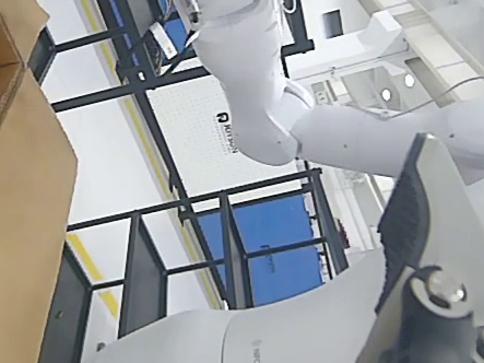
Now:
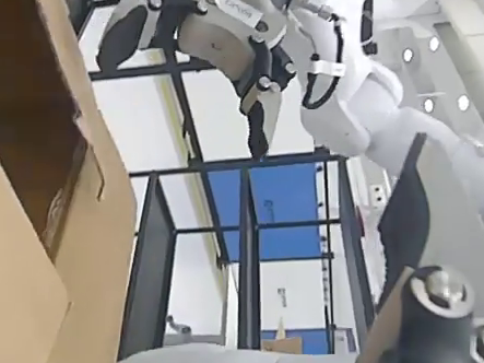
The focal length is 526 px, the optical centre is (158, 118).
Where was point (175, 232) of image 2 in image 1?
[165, 272]
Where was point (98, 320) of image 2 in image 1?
[28, 229]
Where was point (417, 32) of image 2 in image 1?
[391, 70]
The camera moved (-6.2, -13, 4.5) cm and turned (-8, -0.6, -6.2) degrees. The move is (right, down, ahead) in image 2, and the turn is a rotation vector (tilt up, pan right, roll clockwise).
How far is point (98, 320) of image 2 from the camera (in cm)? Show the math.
In image 1: (28, 229)
Lens distortion: small
With the camera's turn undone = (28, 229) rotated by (8, 0.6, 6.2) degrees = (29, 140)
Disparity in y = 140 − 320 = -180 px
Pixels from centre = 140 − 118 = 22 px
Depth = (focal length × move down − pixels from centre × move ahead) ÷ disparity = (526 × (-13) − 22 × 4.5) ÷ (-180) = (-6838 − 99) ÷ (-180) = -6937 ÷ (-180) = 38.5 cm
